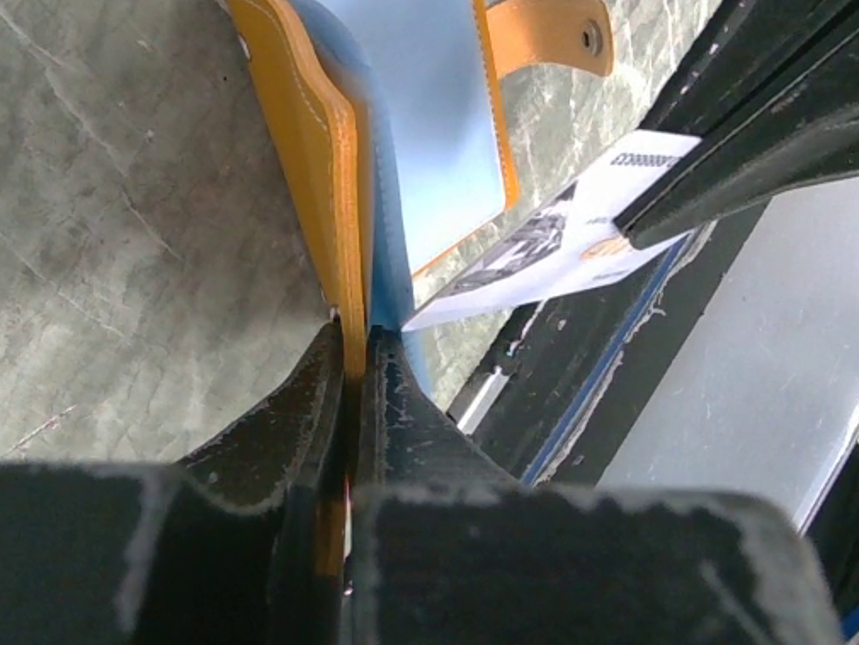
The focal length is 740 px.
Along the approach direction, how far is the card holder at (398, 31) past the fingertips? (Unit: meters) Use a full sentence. The remaining forward travel before the fingers are even with the card holder at (398, 31) is 0.085m.
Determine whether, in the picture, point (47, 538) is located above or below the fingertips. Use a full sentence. Point (47, 538) appears below the fingertips in the picture.
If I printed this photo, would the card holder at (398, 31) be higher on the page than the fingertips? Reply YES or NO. YES.
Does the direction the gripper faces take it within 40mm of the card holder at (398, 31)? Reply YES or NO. YES
